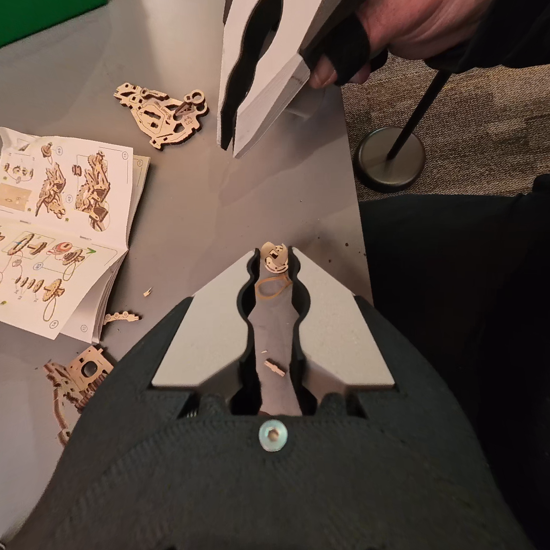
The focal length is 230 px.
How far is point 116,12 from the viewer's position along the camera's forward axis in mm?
235

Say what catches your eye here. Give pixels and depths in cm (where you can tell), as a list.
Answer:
- small notched wooden disc (276,258): 15.2 cm
- rubber band (272,286)
- table (190,190): 21.0 cm

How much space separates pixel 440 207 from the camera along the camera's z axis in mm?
238

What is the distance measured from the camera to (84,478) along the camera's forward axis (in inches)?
1.82

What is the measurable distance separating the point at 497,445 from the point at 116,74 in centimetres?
45.2

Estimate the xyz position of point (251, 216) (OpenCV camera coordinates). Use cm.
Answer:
(-2.0, -5.1, 20.1)

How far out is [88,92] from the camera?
23.2cm

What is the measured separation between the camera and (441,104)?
85.1 cm

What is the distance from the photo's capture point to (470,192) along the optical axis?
81.6 cm

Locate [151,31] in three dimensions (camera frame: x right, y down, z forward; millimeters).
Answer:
(-122, -241, 228)

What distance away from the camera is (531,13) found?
0.452 ft

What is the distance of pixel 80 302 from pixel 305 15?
0.25 meters

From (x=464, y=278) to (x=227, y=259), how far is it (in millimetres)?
205

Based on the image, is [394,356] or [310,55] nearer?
[394,356]

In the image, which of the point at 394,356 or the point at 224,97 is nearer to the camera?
the point at 394,356

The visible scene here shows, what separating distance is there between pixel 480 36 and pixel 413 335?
0.21 m

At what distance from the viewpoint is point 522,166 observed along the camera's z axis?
80.0cm

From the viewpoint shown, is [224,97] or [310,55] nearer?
[310,55]
